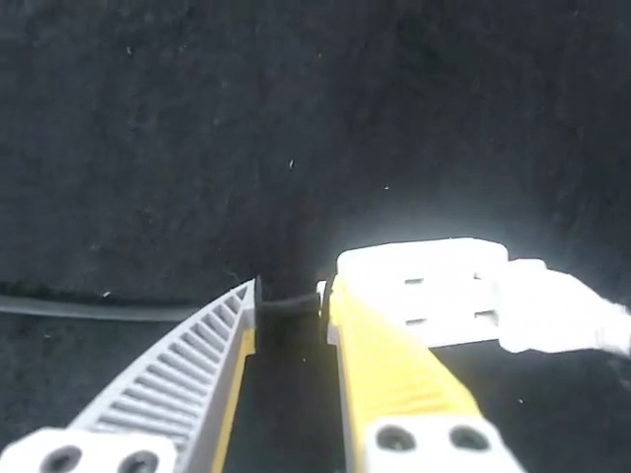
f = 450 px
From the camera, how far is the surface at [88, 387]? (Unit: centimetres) Depth: 12.5 cm.
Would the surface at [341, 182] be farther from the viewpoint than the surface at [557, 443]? no
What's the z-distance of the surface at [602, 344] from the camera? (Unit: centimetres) About 11.5 cm.
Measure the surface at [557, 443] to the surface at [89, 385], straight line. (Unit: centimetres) I get 16.4 cm.
